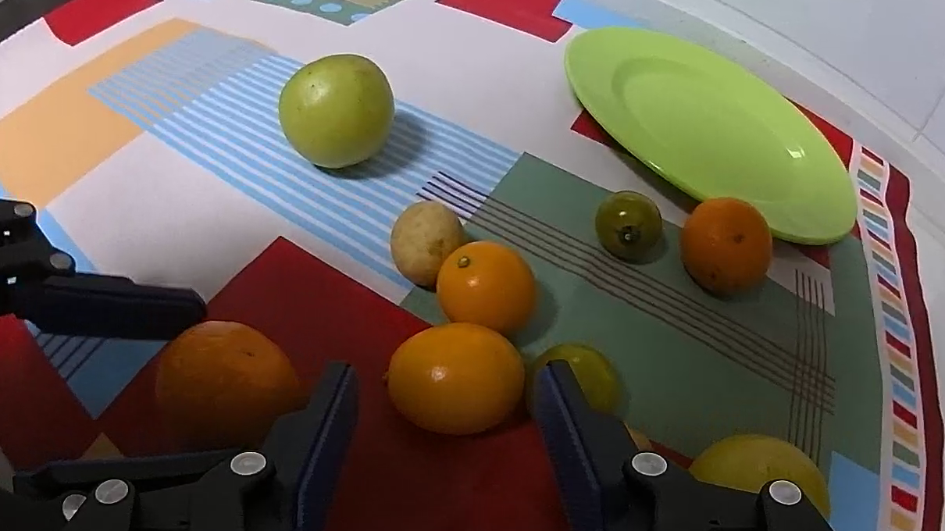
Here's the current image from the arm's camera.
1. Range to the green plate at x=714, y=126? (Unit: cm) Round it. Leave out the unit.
28
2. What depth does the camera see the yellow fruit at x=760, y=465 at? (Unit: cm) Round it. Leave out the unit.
10
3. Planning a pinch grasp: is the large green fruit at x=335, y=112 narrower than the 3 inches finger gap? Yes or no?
Yes.
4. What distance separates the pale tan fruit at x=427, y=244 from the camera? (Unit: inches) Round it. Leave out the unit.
6
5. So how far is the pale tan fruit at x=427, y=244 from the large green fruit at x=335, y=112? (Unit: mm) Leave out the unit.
66
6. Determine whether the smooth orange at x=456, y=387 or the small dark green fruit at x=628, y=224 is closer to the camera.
smooth orange
